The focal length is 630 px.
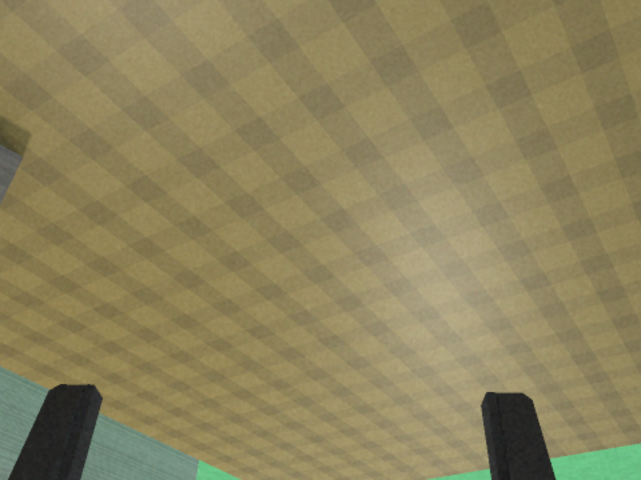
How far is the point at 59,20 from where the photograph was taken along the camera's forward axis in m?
0.21

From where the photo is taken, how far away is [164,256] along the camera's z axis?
31.4cm

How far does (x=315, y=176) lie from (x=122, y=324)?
0.17 meters

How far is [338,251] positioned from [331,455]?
27.5 cm

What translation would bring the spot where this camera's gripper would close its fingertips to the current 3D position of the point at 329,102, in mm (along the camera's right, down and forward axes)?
(9, -83, 109)

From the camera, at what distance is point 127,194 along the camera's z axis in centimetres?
27.9

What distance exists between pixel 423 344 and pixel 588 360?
103 millimetres

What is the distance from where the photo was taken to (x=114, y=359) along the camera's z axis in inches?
15.75

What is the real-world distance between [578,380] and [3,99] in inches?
14.14

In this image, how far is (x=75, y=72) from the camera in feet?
0.75

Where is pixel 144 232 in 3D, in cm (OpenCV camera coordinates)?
(-8.4, -0.4, 29.9)

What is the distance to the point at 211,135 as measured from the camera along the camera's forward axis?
25.0cm

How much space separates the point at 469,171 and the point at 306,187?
0.227ft

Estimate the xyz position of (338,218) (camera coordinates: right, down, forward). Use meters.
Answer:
(0.008, -0.010, 0.286)

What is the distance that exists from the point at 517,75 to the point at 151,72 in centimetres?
13.1

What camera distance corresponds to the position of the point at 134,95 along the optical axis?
23.6cm

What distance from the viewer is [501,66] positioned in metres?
0.22

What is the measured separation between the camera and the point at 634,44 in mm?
211

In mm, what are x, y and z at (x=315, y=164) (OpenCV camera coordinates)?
(-2, -31, 260)
